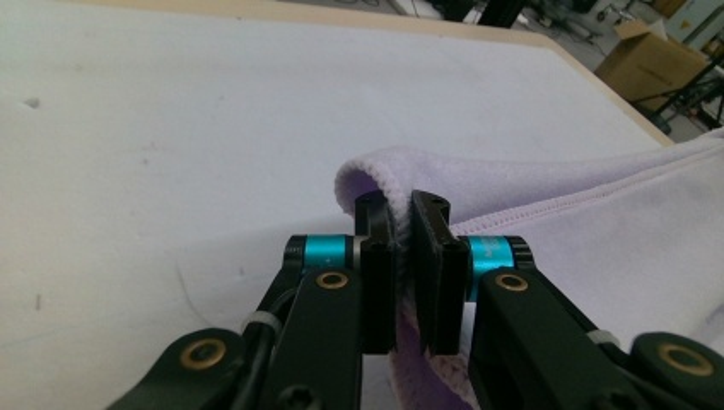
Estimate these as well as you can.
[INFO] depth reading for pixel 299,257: 81 millimetres
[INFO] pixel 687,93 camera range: 2197 millimetres
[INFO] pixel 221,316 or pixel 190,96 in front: pixel 221,316
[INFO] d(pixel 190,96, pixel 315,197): 92 millimetres
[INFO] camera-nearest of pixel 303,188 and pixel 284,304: pixel 284,304
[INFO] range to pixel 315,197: 189 millimetres
